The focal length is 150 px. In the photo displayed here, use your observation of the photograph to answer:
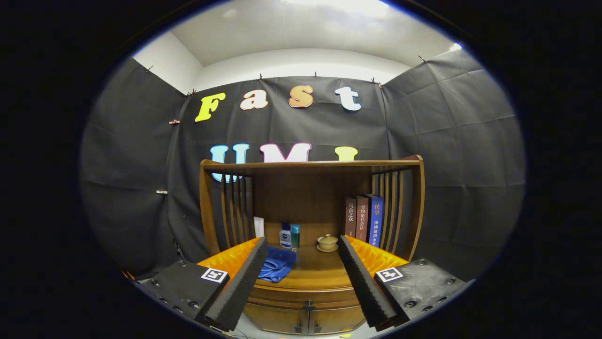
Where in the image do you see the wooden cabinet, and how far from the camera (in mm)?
(310, 207), 655 mm

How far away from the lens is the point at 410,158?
0.334 meters

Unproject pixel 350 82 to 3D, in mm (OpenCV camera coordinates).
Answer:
(405, -952, 1086)

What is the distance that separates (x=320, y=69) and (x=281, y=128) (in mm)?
862

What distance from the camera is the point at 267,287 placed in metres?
0.303

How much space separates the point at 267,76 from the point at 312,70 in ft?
1.406

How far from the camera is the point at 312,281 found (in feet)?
1.126

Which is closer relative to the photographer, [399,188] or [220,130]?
[399,188]

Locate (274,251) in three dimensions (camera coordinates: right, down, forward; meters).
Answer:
(-0.102, 0.293, 0.455)

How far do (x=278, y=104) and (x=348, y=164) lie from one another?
0.986 m

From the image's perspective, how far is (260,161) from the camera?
999 millimetres

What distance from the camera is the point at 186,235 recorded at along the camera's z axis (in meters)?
0.938

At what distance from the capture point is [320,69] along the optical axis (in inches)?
44.89

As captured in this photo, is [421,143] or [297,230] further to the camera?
[421,143]

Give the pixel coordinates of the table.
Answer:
(320, 270)

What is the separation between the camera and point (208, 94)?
3.401 feet

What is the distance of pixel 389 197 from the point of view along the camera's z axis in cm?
47.7

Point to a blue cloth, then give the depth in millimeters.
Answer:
[278, 264], 373 millimeters

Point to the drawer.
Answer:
(305, 297)

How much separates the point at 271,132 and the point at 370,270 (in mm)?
1069
